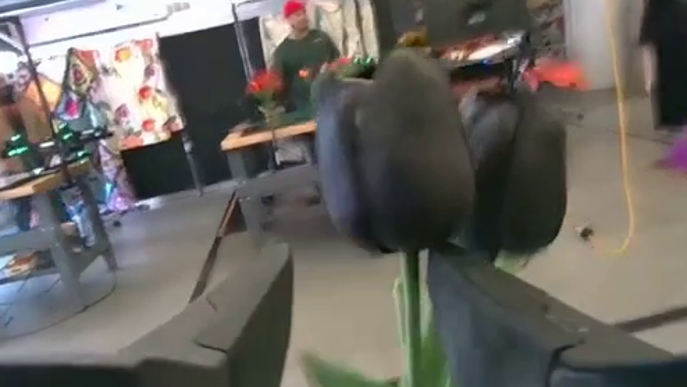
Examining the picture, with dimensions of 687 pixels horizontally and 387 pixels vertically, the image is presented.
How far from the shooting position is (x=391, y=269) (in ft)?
8.427

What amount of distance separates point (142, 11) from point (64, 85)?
3.635ft

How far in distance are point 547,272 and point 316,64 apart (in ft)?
6.581

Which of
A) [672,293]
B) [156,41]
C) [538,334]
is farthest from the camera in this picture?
[156,41]

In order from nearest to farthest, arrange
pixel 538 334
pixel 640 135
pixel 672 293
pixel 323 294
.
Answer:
pixel 538 334, pixel 672 293, pixel 323 294, pixel 640 135

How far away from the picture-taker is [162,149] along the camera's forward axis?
4674 mm

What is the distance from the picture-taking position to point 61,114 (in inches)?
174.66

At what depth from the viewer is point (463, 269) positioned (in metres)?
0.088

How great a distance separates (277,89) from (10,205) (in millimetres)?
1824

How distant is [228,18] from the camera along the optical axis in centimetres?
462.2

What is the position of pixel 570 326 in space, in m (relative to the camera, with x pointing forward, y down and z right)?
(0.067, 0.019, 0.033)

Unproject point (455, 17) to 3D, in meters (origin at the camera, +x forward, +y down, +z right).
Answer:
(2.945, -1.154, 0.729)

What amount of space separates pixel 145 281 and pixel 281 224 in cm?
103.0

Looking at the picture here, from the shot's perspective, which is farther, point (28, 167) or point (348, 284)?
point (28, 167)

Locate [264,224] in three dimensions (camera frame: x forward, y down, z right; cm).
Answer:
(315.2, 21.8, -55.7)

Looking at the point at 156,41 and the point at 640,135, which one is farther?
the point at 156,41

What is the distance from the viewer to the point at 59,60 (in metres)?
4.302

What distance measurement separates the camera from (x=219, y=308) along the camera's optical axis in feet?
0.230

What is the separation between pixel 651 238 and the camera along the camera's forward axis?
2308 millimetres

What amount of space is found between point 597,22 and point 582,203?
292.0cm

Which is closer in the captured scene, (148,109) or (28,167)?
(28,167)

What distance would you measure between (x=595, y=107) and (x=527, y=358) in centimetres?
542.5

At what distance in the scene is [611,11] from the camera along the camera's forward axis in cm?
467.6
